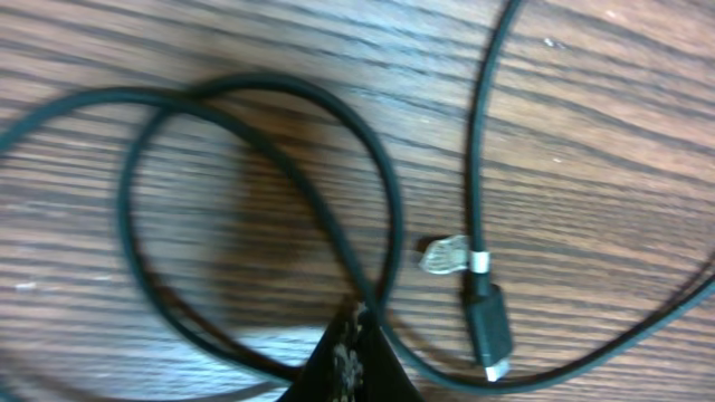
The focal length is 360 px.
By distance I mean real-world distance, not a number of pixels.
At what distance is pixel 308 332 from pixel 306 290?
0.042 ft

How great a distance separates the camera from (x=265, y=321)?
98mm

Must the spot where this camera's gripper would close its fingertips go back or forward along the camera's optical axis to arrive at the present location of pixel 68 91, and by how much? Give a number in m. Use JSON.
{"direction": "back", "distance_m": 0.017}

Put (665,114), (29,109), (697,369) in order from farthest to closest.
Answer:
(697,369) > (665,114) > (29,109)

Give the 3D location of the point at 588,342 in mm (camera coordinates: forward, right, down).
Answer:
(118, 76, 46)

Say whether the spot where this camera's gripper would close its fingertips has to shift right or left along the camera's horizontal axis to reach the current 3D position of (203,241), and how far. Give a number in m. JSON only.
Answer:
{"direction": "left", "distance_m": 0.038}

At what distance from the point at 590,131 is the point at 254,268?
100 mm

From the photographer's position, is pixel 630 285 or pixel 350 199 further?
pixel 630 285

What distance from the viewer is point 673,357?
0.414ft

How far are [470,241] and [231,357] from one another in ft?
0.241

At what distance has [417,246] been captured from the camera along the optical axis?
0.100 m

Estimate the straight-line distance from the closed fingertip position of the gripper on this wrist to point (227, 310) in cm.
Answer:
3.4

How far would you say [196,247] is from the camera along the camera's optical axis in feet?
0.298

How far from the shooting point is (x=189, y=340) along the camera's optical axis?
0.316 ft

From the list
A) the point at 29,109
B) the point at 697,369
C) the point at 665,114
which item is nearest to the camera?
the point at 29,109

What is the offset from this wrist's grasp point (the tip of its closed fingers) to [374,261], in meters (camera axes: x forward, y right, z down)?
(0.004, 0.005, -0.017)

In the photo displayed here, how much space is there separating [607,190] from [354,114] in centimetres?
7.8

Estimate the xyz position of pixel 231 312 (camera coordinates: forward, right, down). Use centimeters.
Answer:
(9.6, -3.4, 2.9)

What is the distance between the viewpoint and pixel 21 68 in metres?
0.076

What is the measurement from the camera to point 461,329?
0.109m

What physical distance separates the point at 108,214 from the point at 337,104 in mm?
61

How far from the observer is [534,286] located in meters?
0.110

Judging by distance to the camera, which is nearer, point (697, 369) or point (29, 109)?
point (29, 109)

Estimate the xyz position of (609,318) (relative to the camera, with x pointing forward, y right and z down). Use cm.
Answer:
(11.7, 8.2, 3.8)

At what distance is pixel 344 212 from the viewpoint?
95mm

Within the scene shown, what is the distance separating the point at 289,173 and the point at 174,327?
0.051m
